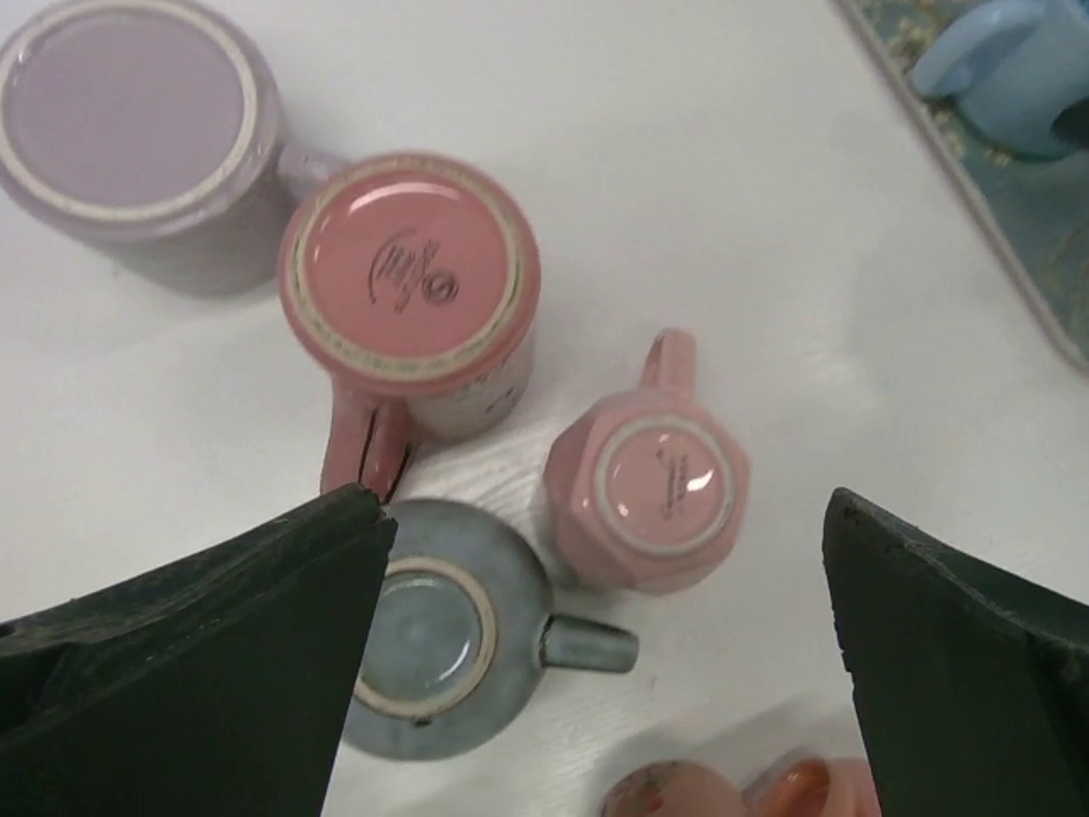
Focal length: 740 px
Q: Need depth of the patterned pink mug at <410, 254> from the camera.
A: Around 24.6 centimetres
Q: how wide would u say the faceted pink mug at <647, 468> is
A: Around 7.3 centimetres
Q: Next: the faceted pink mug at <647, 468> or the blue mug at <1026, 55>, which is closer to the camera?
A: The faceted pink mug
